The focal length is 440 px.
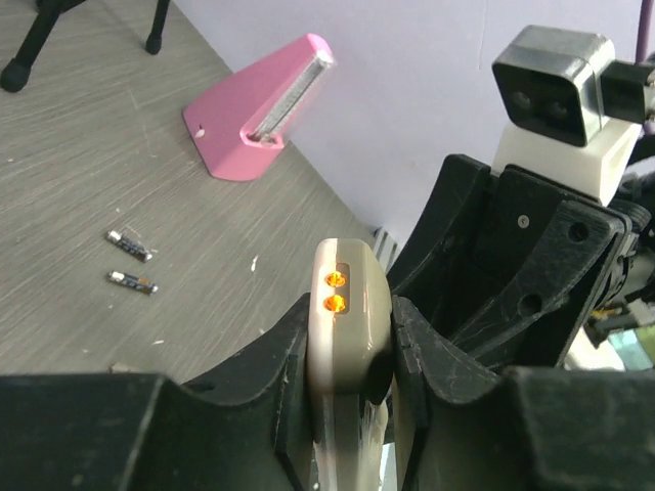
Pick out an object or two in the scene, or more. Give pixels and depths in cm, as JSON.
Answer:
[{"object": "pink wedge", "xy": [254, 108], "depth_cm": 53.0}]

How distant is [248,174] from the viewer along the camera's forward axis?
23.70 inches

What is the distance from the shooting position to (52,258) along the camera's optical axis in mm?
378

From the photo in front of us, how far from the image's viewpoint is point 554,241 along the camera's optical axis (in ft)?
0.551

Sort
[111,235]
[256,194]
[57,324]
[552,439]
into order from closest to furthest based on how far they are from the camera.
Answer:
1. [552,439]
2. [57,324]
3. [111,235]
4. [256,194]

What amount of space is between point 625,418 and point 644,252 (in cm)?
24.4

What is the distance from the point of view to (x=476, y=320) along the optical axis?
0.575 ft

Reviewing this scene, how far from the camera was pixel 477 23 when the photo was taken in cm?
62.3

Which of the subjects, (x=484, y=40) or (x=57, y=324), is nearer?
(x=57, y=324)

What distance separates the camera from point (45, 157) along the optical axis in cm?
41.8

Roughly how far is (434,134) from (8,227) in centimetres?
58.2

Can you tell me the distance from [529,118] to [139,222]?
15.39 inches

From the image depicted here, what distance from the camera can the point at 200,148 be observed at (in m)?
0.572

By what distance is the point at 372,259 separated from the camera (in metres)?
0.124

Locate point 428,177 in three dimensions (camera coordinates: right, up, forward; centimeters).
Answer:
(17.7, 11.9, 76.1)

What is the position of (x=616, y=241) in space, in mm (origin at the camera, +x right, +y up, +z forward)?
(112, 1, 161)

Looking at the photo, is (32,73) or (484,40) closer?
(32,73)

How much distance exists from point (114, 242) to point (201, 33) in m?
0.457
